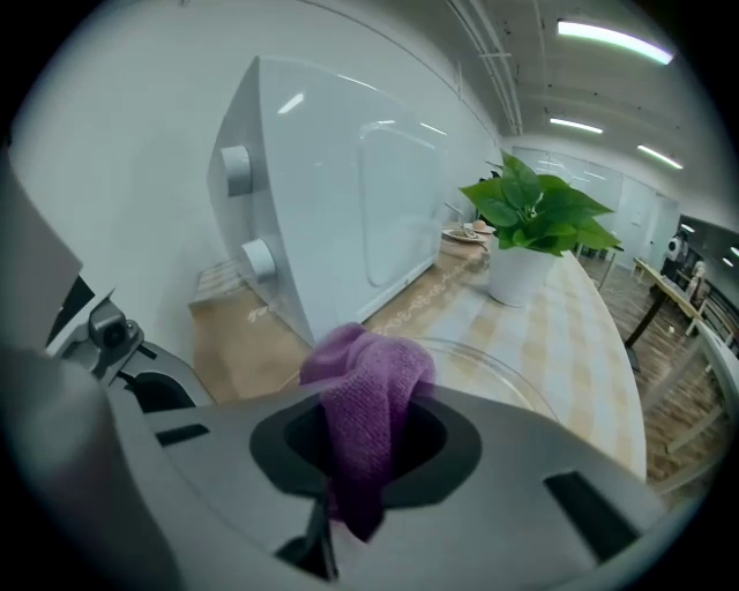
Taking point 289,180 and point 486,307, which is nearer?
point 289,180

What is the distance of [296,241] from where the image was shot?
0.362 feet

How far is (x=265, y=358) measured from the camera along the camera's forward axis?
0.584 ft

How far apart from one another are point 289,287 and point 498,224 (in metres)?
0.244

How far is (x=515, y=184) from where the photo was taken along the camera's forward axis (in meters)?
0.156

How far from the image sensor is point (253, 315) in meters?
0.245

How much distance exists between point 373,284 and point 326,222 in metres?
0.094

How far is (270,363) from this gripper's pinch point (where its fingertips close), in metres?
0.127

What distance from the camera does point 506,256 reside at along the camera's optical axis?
201 mm

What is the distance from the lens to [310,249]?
121mm

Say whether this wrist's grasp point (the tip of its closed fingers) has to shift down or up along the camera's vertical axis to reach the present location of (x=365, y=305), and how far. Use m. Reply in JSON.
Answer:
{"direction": "up", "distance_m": 0.037}

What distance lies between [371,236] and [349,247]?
0.030 metres

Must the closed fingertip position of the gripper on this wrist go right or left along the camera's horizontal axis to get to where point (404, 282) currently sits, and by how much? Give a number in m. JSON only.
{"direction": "right", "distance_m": 0.061}

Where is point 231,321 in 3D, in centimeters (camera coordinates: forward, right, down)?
(23.4, -22.0, 4.8)

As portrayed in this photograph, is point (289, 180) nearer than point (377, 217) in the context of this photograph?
Yes

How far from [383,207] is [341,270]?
0.078 metres

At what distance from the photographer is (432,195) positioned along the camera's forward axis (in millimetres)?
233

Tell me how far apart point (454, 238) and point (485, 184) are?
0.354 meters

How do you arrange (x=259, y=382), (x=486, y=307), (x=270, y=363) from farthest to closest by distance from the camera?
(x=486, y=307) > (x=270, y=363) > (x=259, y=382)

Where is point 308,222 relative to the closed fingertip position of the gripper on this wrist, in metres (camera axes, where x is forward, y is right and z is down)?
(0.005, -0.035, -0.101)

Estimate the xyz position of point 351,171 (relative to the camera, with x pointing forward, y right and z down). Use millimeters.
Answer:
(121, -14, -95)

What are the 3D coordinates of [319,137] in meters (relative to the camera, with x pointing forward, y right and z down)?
(0.091, -0.033, -0.103)

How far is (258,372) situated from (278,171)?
0.191 meters

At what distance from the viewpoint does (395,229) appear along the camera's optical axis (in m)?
0.192

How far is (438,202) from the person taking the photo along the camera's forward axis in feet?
0.844

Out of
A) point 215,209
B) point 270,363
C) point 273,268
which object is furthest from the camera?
point 215,209

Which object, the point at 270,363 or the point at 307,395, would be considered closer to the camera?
the point at 307,395
